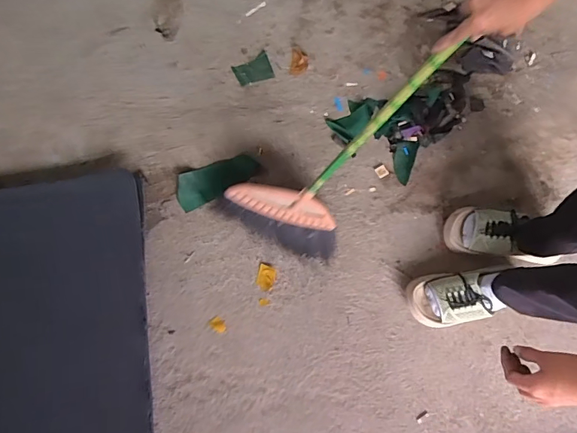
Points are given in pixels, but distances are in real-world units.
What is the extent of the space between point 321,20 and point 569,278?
2.499 feet

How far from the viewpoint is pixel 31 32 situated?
1.010m

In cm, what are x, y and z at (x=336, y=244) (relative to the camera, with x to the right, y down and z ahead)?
(10.3, 6.0, 89.7)

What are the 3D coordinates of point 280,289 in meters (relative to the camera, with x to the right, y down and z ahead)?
(-0.017, 0.156, 0.890)

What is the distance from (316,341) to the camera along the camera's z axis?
33.94 inches

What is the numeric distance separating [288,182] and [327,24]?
1.317 feet

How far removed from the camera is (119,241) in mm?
930

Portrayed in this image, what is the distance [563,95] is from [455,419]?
2.460 feet

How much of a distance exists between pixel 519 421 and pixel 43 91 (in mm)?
1255

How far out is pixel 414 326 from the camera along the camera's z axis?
0.862m

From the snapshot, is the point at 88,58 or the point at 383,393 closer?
the point at 383,393

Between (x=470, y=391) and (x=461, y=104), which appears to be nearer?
(x=470, y=391)

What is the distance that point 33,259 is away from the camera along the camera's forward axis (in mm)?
897

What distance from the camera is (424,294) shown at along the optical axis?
83.8 cm

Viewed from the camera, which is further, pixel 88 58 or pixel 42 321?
pixel 88 58

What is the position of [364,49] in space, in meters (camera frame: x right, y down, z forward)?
(0.178, -0.389, 0.977)

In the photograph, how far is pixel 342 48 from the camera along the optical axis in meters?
0.989

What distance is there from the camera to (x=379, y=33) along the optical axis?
1.003 meters

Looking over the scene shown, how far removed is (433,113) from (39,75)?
927 mm

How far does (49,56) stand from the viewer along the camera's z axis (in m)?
1.014

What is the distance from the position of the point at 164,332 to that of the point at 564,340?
819 mm
